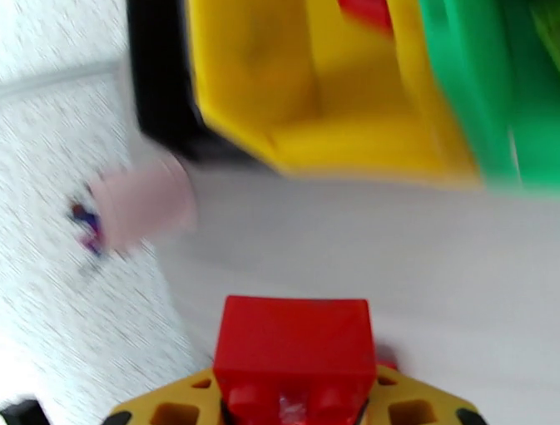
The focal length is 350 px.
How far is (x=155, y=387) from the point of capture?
0.652 metres

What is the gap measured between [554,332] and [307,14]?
23.0 cm

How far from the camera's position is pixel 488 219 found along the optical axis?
14.9cm

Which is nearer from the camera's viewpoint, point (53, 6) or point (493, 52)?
point (493, 52)

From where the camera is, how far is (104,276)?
606mm

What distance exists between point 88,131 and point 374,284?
1.956 ft

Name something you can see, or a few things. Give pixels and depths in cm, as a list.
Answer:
- red lego [293,359]: 6.0 cm

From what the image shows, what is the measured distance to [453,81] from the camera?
0.075 m

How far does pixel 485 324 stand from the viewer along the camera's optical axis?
0.162 m

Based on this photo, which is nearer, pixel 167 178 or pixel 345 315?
pixel 345 315

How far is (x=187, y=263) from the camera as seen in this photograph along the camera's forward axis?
0.478m

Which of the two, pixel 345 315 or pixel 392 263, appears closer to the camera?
pixel 345 315

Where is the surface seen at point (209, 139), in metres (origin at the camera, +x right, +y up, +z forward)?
(-0.051, 0.052, 0.246)

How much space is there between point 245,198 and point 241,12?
0.579ft

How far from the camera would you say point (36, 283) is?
1.709 ft

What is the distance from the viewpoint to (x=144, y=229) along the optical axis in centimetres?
36.6

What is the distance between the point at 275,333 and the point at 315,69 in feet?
0.565

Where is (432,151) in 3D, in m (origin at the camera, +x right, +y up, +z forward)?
(0.058, 0.023, 0.123)
